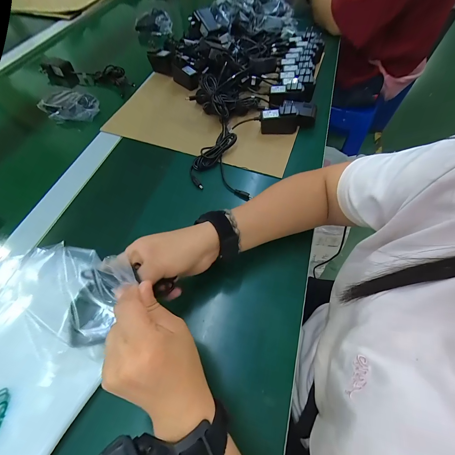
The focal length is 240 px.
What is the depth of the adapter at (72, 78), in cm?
63.8
